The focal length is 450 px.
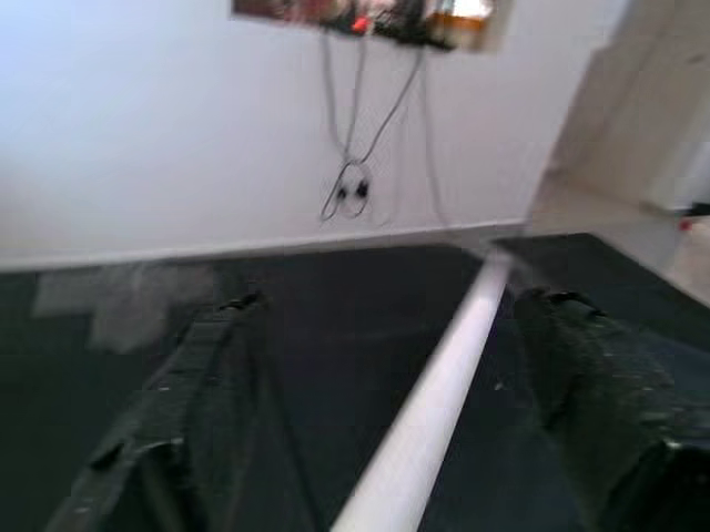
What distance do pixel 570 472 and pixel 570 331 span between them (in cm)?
2.3

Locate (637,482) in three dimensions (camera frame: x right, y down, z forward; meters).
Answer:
(0.039, 0.030, 0.062)

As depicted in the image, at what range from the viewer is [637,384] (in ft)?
0.216

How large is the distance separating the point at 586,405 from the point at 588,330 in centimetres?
1.4

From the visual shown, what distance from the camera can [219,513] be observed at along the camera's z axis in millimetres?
67

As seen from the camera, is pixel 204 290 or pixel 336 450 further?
pixel 204 290

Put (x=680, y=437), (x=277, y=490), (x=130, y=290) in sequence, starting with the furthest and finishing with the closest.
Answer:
1. (x=130, y=290)
2. (x=277, y=490)
3. (x=680, y=437)

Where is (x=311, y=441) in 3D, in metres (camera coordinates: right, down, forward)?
(-0.032, 0.128, 0.321)

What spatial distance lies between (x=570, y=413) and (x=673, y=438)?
0.017m

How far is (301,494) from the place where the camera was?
288 mm

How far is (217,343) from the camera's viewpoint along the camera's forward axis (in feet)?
0.250

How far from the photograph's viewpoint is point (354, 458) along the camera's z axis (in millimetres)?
314

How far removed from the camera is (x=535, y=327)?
89 mm

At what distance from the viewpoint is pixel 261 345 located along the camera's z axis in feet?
0.320

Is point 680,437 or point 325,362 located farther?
point 325,362

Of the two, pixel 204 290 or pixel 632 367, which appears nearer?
pixel 632 367

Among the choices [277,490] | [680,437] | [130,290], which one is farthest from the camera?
[130,290]

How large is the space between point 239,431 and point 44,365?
1.144ft

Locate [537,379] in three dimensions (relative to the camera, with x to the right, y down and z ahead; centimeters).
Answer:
(3.5, 2.2, 8.6)

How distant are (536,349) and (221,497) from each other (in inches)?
2.42

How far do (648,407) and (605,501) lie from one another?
1.6cm

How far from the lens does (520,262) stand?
1.903 feet

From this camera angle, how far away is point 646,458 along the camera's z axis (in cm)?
6.0
